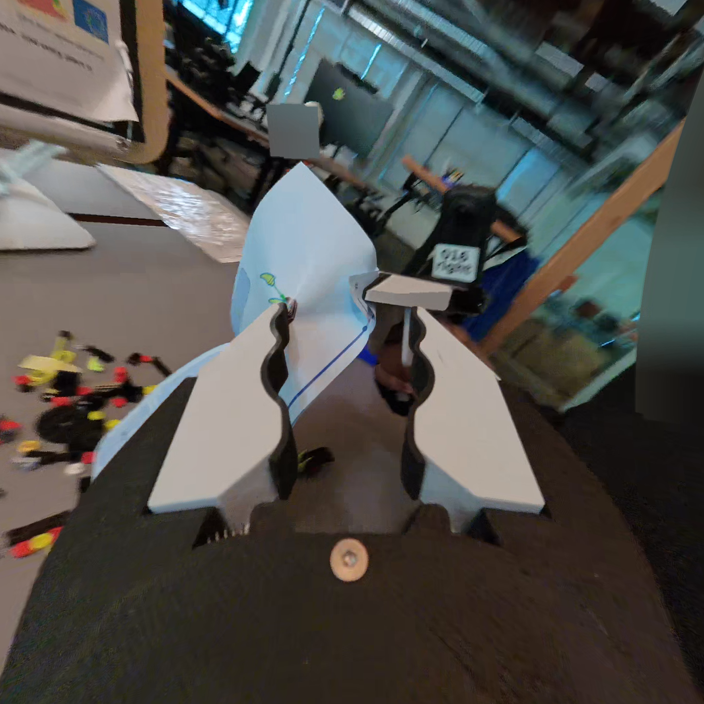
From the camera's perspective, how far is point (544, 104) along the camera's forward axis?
4101 millimetres

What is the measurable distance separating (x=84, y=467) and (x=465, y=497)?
10.93 inches

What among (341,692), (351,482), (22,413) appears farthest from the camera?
(351,482)

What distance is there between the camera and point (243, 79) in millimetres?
3128

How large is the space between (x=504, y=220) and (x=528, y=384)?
303.0cm

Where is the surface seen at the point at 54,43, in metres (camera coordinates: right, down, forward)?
(-0.256, -0.267, 0.271)

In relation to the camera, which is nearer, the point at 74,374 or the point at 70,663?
the point at 70,663

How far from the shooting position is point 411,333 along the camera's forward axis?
12.9 cm

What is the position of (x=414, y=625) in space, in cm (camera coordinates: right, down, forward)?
(0.9, 3.7, 4.5)

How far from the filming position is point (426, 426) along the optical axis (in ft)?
0.257

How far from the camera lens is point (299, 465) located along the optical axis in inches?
12.64

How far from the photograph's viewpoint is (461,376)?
94mm

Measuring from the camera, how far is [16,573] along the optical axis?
0.184 m

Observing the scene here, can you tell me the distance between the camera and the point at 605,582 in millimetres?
52

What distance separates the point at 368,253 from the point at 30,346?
30.6 centimetres

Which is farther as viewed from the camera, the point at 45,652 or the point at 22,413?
the point at 22,413

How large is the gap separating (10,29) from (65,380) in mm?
278

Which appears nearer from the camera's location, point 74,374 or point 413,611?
point 413,611

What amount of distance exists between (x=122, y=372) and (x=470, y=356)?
0.318m

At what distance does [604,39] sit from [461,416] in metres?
5.056

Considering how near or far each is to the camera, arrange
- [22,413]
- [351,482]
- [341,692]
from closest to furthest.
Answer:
[341,692]
[22,413]
[351,482]

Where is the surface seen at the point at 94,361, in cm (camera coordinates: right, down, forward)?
(-23.3, 0.8, 29.5)

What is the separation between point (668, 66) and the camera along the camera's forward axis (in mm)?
2726
